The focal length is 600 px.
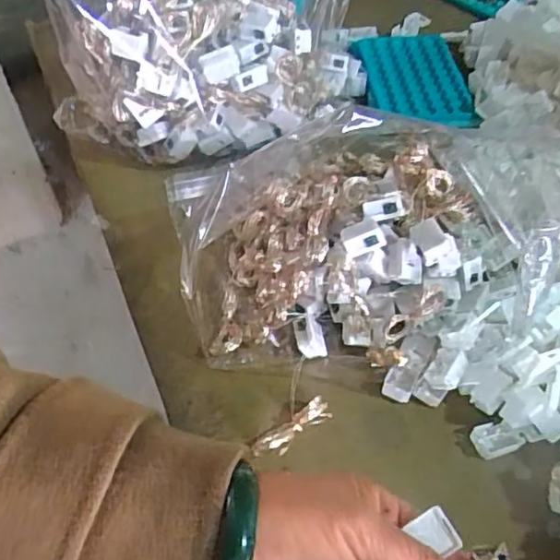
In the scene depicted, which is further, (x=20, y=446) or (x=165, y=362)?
(x=165, y=362)

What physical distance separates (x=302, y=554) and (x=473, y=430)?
0.171m

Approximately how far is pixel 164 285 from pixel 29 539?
21.0 centimetres

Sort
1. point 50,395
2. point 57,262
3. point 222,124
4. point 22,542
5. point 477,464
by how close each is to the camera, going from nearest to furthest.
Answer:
1. point 22,542
2. point 50,395
3. point 477,464
4. point 222,124
5. point 57,262

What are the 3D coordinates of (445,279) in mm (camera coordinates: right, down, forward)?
(105, -1, 387)

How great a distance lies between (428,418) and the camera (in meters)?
0.379

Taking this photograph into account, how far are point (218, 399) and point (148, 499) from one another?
0.459ft

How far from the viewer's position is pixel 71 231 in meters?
1.347

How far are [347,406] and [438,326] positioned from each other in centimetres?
8.0

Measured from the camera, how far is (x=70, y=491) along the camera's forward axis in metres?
0.242

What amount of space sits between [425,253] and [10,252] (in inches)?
43.34

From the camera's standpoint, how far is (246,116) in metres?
0.453

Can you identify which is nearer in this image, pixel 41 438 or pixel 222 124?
pixel 41 438

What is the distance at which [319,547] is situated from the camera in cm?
23.7

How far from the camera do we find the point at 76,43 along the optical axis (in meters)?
0.428

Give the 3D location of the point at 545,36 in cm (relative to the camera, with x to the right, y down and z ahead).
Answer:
(22.0, -20.2, 50.6)

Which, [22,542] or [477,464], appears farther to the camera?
[477,464]

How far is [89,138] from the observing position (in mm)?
502

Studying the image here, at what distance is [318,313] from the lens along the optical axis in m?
0.408

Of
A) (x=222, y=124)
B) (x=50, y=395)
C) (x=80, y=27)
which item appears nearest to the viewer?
(x=50, y=395)

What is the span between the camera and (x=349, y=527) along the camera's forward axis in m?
0.241

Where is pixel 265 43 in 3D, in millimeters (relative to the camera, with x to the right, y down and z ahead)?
(-11, -174, 439)

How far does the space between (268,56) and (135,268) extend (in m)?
0.188
